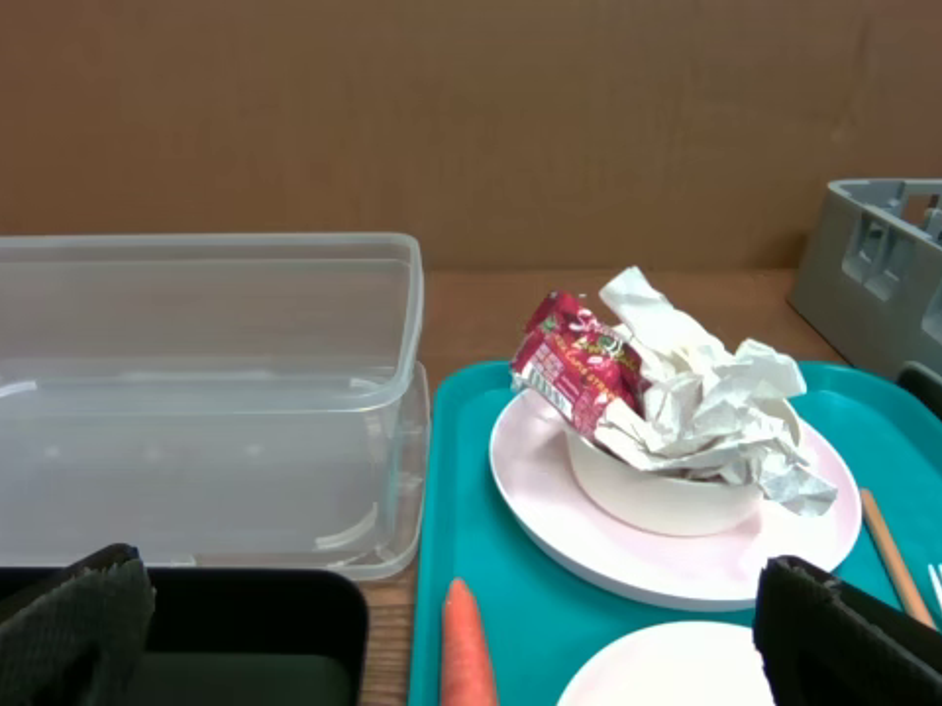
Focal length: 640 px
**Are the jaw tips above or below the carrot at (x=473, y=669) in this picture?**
In the picture, the jaw tips are above the carrot at (x=473, y=669).

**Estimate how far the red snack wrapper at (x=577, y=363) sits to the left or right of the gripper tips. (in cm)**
I'd say 6.3 cm right.

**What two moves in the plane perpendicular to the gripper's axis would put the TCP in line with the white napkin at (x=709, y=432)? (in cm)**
Move 10.5 cm right and 7.2 cm down.

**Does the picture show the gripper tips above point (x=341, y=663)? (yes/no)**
Yes.

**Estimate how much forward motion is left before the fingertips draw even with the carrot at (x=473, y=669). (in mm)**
About 90 mm along the axis.

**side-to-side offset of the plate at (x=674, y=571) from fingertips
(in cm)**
10.1 cm right, more or less.

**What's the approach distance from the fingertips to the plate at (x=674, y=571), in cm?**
I'd say 14.7 cm.

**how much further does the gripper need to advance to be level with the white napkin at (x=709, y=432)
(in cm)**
15.1 cm from the fingertips.

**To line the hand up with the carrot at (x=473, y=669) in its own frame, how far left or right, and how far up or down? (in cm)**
Go 0.8 cm right and 13.7 cm down.

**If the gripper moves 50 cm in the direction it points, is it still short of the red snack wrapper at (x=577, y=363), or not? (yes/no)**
No.

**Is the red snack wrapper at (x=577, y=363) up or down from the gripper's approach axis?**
Shift down.

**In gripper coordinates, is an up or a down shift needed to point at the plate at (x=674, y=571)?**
Shift down.

